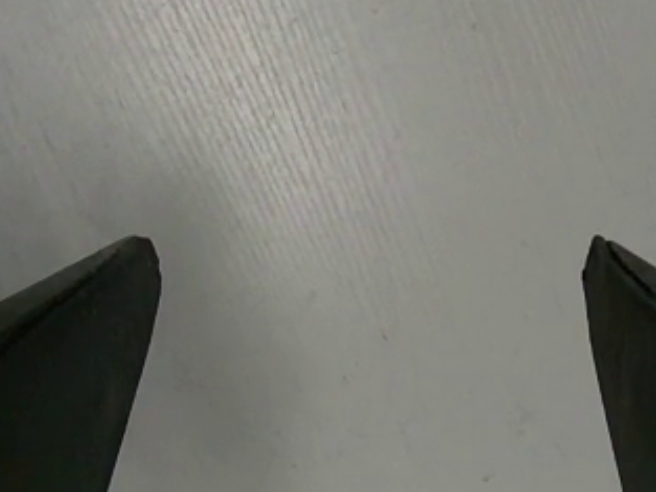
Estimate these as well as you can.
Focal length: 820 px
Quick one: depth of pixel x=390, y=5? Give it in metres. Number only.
0.297
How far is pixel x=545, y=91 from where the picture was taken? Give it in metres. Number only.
0.320
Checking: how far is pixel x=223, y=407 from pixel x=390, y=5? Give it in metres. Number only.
0.157
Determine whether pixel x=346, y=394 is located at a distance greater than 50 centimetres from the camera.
no
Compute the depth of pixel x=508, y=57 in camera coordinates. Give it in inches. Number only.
12.3
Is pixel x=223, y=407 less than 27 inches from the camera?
yes
